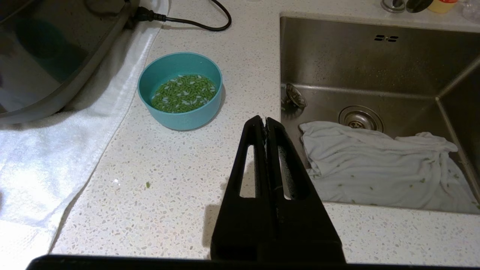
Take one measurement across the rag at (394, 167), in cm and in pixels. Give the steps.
Physical size ≈ 36.6 cm
Opposite edges: (307, 160), (462, 173)
Size in the image = √((462 - 307)² + (173 - 160)²) = 156 px
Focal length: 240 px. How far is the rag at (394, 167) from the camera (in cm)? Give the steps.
Distance from the camera = focal length × physical size / size in the image = 240 × 36.6 / 156 = 56.3 cm
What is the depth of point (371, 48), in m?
0.55
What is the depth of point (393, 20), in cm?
49.0
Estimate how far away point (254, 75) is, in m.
0.41
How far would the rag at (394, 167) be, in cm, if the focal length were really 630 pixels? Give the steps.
Distance from the camera = focal length × physical size / size in the image = 630 × 36.6 / 156 = 147.8 cm
